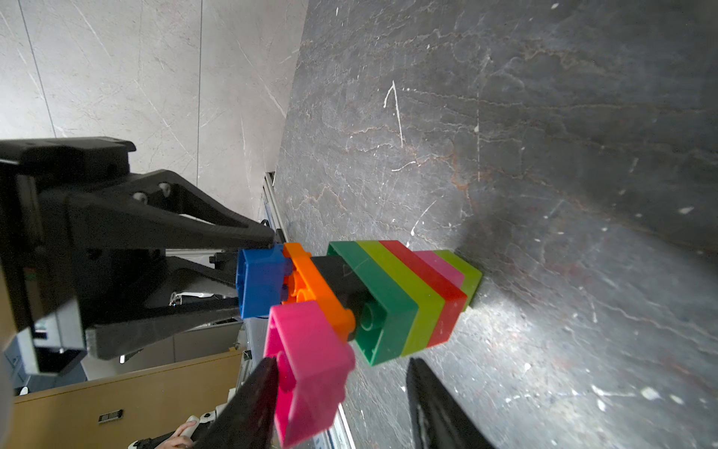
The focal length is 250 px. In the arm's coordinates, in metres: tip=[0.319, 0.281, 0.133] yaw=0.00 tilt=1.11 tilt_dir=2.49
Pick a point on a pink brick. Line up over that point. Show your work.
Pink brick: pixel (307, 349)
Where the gripper would land: (348, 369)
Gap right in the image ≈ 0.004 m
Gap up in the image ≈ 0.011 m
Image right, in the arm's axes = (cos(yaw), sin(yaw)) = (cos(0.00), sin(0.00)) = (1.000, 0.000)
Image up, in the arm's axes = (-sin(yaw), cos(yaw)) = (0.000, 1.000)
Move = gap right × image right + gap up × image up = 0.004 × (1.000, 0.000) + 0.011 × (0.000, 1.000) = (0.004, 0.011) m
New position = tip + move = (0.319, 0.281) + (0.004, 0.011) = (0.323, 0.292) m
Length of the move = √(0.004² + 0.011²) = 0.012 m
Already lined up (within 0.02 m)? 0.012 < 0.02, so yes
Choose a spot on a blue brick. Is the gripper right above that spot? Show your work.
Blue brick: pixel (260, 279)
Where the gripper would land: (348, 369)
Gap right in the image ≈ -0.050 m
Gap up in the image ≈ 0.028 m
Image right, in the arm's axes = (cos(yaw), sin(yaw)) = (cos(0.00), sin(0.00)) = (1.000, 0.000)
Image up, in the arm's axes = (-sin(yaw), cos(yaw)) = (0.000, 1.000)
Move = gap right × image right + gap up × image up = -0.050 × (1.000, 0.000) + 0.028 × (0.000, 1.000) = (-0.050, 0.028) m
New position = tip + move = (0.319, 0.281) + (-0.050, 0.028) = (0.269, 0.309) m
Length of the move = √((-0.050)² + 0.028²) = 0.057 m
Lined up (within 0.02 m)? 0.057 ≥ 0.02, so no
